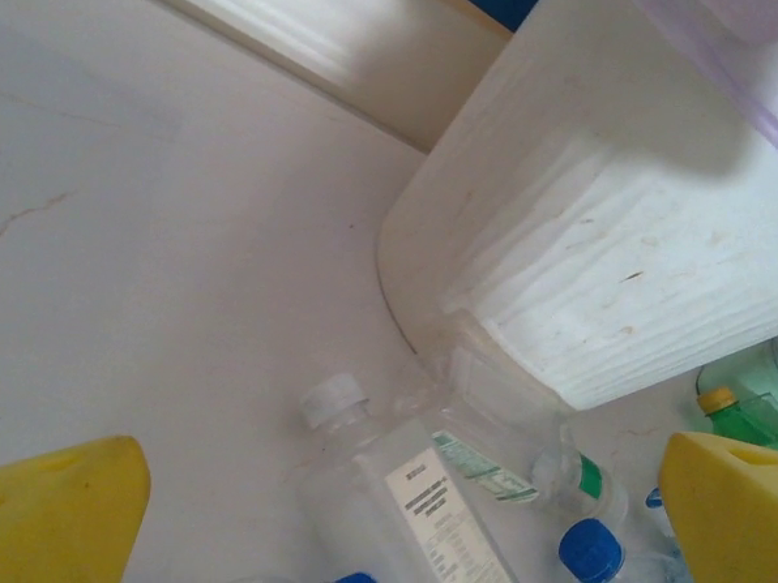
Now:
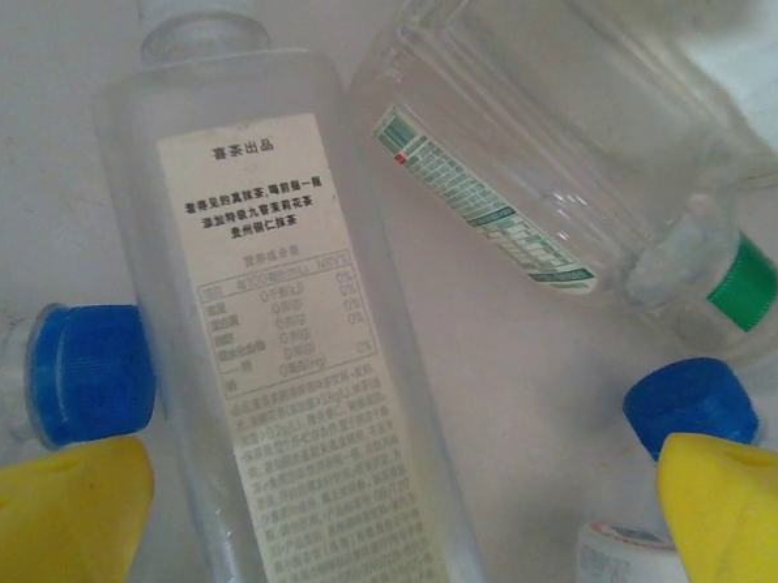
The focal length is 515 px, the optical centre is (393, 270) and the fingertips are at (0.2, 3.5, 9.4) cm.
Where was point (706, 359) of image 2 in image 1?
[587, 519]
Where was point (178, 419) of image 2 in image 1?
out of view
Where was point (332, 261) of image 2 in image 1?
[463, 515]
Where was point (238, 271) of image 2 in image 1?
[434, 532]
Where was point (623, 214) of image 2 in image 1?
[540, 456]
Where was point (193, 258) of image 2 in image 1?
[417, 531]
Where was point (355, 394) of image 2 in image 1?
[494, 578]
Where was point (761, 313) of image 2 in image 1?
[599, 488]
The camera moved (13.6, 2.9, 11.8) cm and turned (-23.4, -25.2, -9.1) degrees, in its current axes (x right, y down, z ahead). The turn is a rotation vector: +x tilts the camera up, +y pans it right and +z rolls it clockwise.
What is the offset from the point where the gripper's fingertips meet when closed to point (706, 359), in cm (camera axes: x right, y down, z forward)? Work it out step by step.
Same point in image 1: (587, 519)
Lens distortion: small
Corrected for the turn = (587, 519) rotated by (23.4, 25.2, 9.1) degrees = (830, 374)
Shift in x = 830 - 706 = 124 px
Pixels from centre = 830 - 393 = 437 px
Depth = (focal length * move right - pixels from centre * move ahead) / shift = (515 * 13.6 - 437 * 11.8) / 124 = (7004 - 5156.6) / 124 = 1847.4 / 124 = 14.9 cm
Right of the camera = (x - centre x) * depth / focal length = (706 - 393) * 14.9 / 515 = 9.1 cm
Down from the camera = (y - centre y) * depth / focal length = (359 - 270) * 14.9 / 515 = 2.6 cm
Offset = (right, down, depth) - fingertips = (9.1, 2.6, 14.9) - (0.2, 3.5, 9.4) = (8.9, -0.9, 5.5) cm
Between the fingers? no
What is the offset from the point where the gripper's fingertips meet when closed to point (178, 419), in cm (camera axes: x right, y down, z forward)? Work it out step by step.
Same point in image 1: out of view, so can't triangulate
Estimated depth: about 10.0 cm
Right of the camera = (x - centre x) * depth / focal length = (178 - 393) * 10.0 / 515 = -4.2 cm
Down from the camera = (y - centre y) * depth / focal length = (419 - 270) * 10.0 / 515 = 2.9 cm
Offset = (right, down, depth) - fingertips = (-4.2, 2.9, 10.0) - (0.2, 3.5, 9.4) = (-4.4, -0.6, 0.6) cm
Between the fingers? maybe
